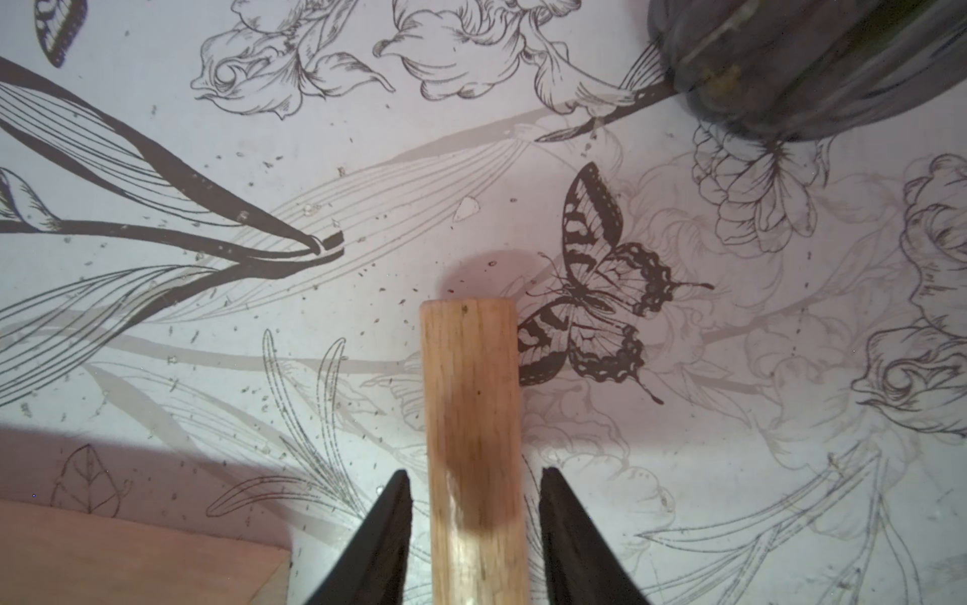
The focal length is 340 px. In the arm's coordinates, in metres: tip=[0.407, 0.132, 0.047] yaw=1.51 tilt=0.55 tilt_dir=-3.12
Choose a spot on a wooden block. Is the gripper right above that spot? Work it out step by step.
Wooden block: pixel (72, 557)
Going straight down, the gripper lands at: (479, 471)
Error right in the image ≈ -0.141 m
Error up in the image ≈ -0.034 m
Image right, in the arm's axes = (cos(yaw), sin(yaw)) = (cos(1.51), sin(1.51)) = (0.061, 0.998)
Image up, in the arm's axes = (-sin(yaw), cos(yaw)) = (-0.998, 0.061)
Move = error right × image right + error up × image up = -0.141 × (0.061, 0.998) + (-0.034) × (-0.998, 0.061) = (0.025, -0.143) m
Target = tip + move = (0.407, 0.132) + (0.025, -0.143) = (0.432, -0.011) m
Distance to move = √(0.025² + (-0.143)²) = 0.145 m
Lined up (within 0.02 m)? 0.145 ≥ 0.02, so no
